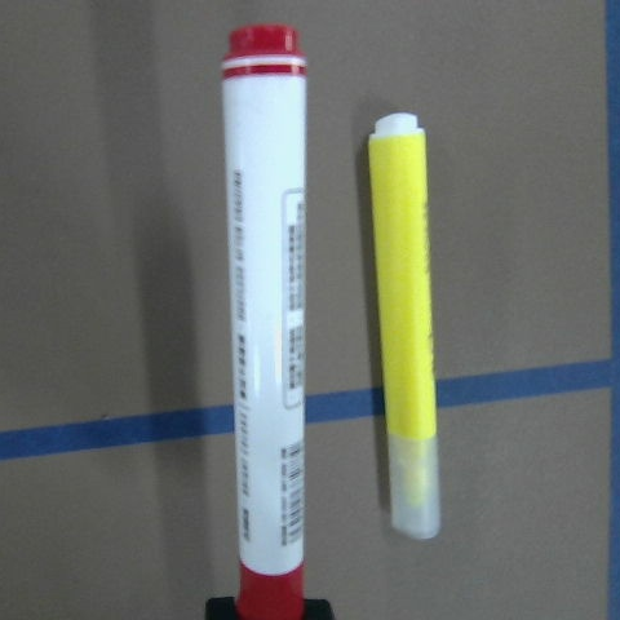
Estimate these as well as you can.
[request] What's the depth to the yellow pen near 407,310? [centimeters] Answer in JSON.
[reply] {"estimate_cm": 18.0}
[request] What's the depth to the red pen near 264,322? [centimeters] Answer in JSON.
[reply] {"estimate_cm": 11.2}
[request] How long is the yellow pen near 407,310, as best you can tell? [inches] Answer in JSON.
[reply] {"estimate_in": 5.3}
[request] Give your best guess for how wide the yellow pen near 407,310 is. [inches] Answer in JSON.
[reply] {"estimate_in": 0.6}
